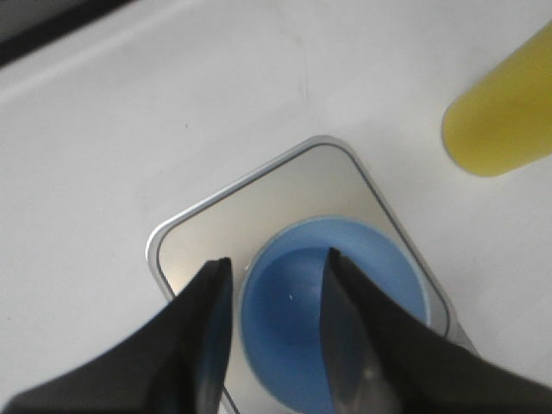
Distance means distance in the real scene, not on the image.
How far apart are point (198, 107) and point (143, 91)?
37mm

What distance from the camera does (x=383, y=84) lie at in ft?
0.99

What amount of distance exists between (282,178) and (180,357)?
183 millimetres

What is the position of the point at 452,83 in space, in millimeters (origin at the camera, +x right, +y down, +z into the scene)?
(126, -76, 307)

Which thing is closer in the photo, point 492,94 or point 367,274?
point 367,274

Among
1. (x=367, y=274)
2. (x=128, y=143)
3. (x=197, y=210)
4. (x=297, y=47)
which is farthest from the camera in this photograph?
(x=297, y=47)

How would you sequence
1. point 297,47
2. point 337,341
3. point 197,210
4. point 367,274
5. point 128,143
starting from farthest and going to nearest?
point 297,47
point 128,143
point 197,210
point 367,274
point 337,341

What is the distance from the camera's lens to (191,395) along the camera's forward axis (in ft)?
0.21

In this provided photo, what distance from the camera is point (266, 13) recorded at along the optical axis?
0.30 meters

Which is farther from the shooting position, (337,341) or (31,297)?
(31,297)

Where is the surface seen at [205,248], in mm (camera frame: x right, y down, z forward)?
(-39, 32, 232)

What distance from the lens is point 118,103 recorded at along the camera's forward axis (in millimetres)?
280

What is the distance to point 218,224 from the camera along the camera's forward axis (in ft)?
0.77

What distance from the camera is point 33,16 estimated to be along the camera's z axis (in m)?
0.27

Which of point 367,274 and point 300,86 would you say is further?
point 300,86

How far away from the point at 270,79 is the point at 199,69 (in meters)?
0.05

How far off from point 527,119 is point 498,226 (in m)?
0.09

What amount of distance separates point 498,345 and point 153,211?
23.5cm

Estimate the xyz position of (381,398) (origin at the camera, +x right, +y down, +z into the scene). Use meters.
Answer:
(0.015, 0.030, 0.061)

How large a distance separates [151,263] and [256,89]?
135 mm

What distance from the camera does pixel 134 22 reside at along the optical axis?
0.29 meters

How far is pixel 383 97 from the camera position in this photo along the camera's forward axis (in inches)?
11.77

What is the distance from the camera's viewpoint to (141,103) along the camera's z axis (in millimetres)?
282
